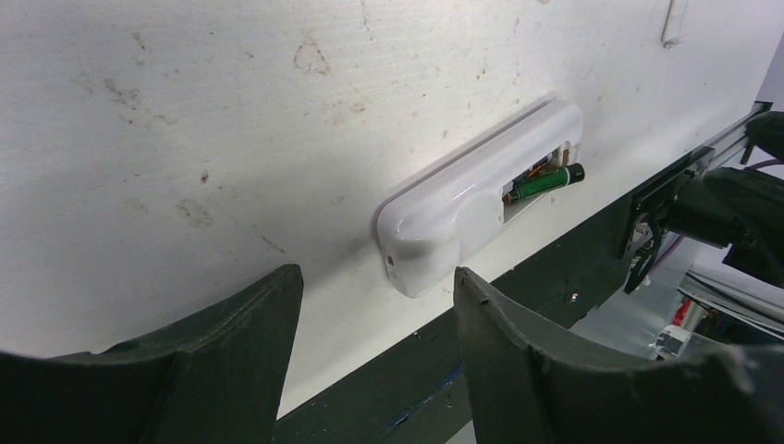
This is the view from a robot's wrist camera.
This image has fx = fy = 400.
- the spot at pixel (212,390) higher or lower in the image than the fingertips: Lower.
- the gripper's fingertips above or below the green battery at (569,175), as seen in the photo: Below.
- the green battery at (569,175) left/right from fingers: Right by 9.6 cm.
